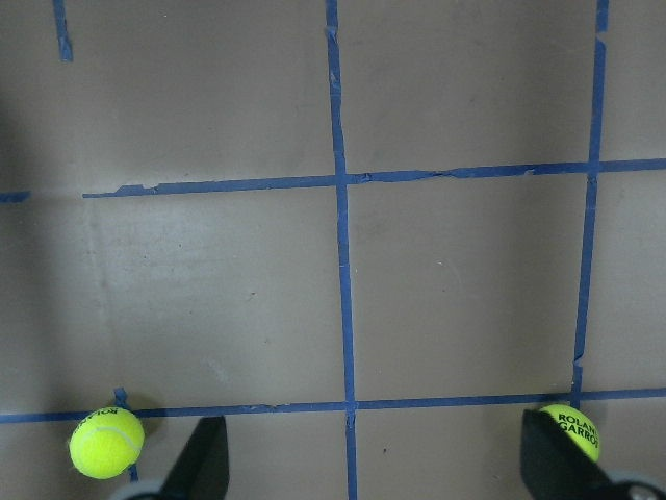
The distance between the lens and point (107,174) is 0.459 metres.
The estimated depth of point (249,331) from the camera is 0.495 metres.
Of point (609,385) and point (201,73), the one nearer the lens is point (201,73).
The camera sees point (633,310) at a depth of 0.484 metres.
